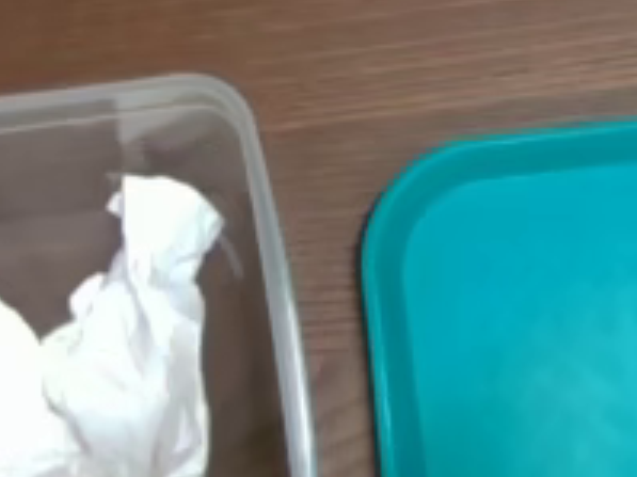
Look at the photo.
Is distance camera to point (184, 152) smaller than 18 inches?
Yep
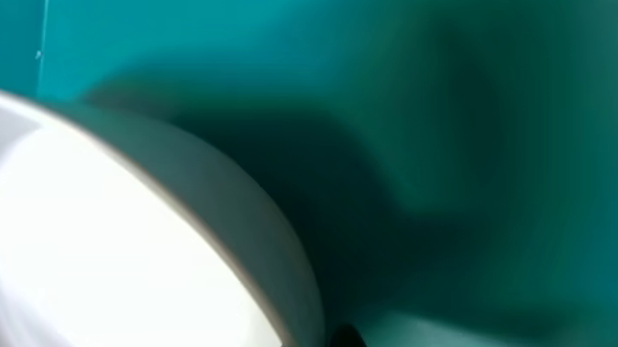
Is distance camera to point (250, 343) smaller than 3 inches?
Nope
